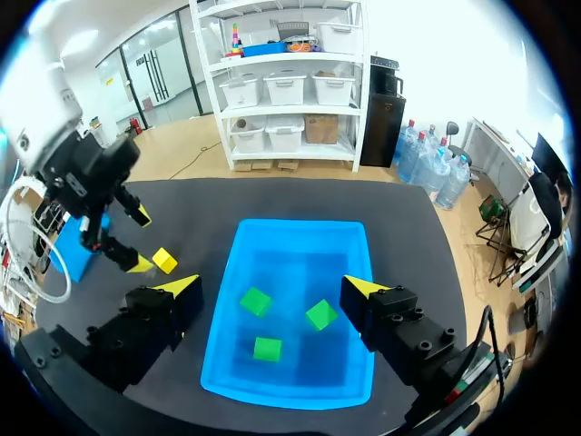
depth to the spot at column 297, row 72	1.229 meters.
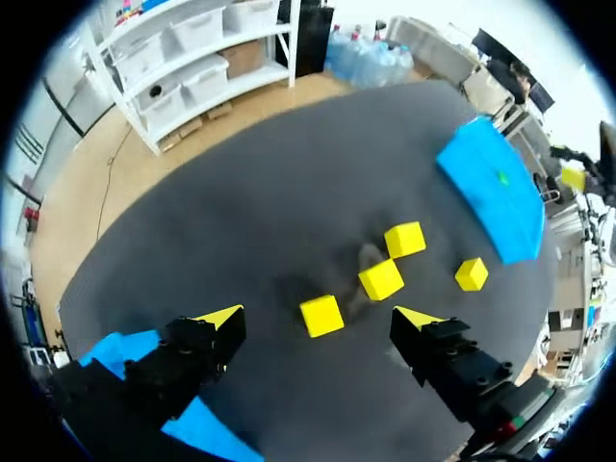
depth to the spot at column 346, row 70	1.195 meters.
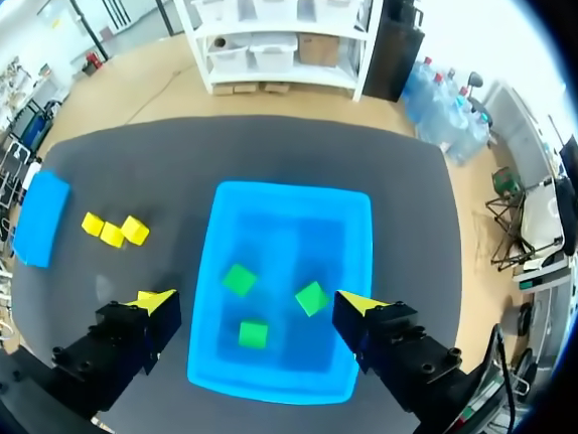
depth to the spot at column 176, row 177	0.312 meters.
